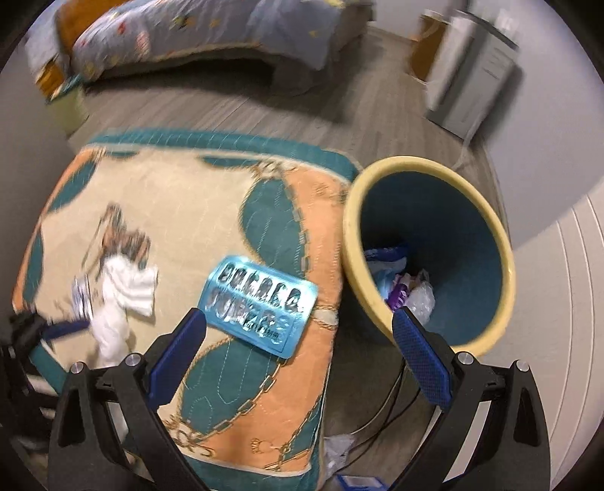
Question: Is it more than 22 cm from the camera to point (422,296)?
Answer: Yes

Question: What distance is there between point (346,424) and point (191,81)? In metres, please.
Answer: 1.35 m

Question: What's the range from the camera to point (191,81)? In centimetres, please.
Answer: 80 cm

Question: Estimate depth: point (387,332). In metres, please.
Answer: 0.18 m

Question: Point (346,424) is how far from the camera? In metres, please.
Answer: 0.34 m

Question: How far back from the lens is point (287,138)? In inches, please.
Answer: 25 in

